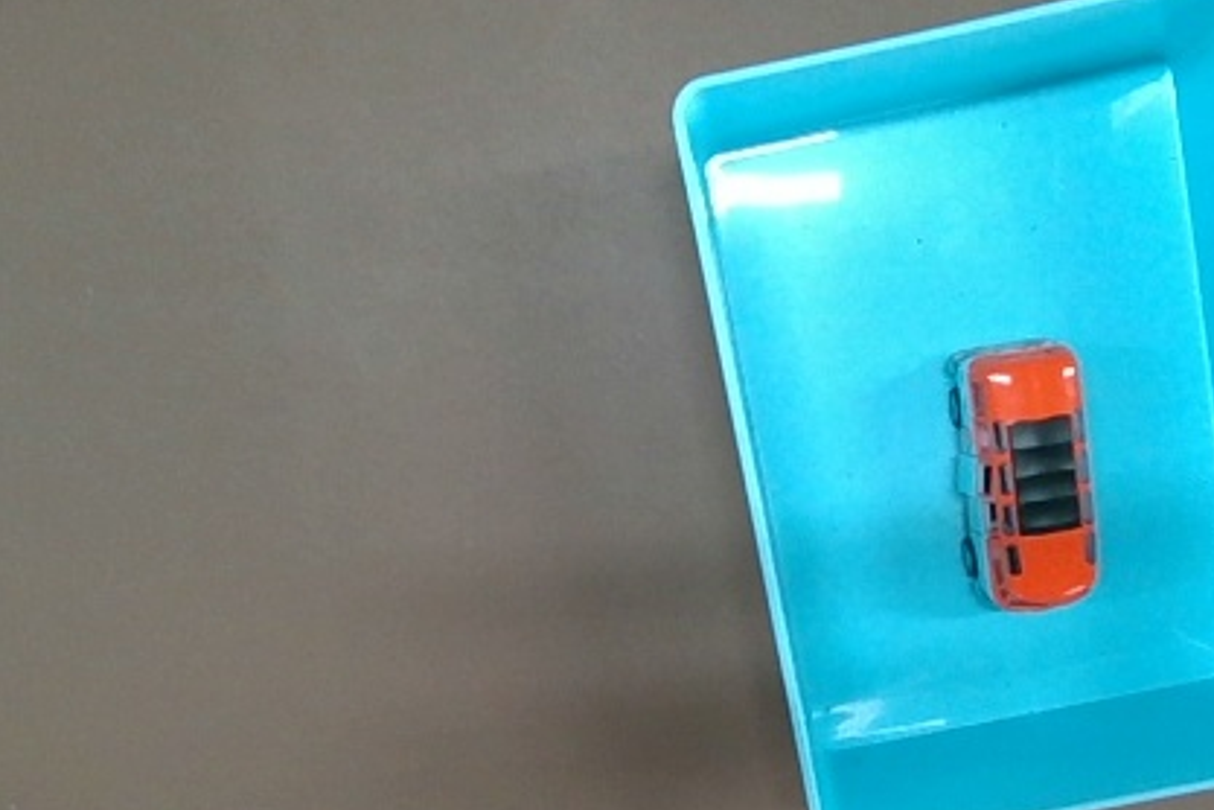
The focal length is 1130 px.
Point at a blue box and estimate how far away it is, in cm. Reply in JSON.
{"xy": [1093, 173], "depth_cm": 52.5}
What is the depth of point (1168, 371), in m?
0.54
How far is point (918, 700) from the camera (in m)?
0.57
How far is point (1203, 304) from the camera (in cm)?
52.9
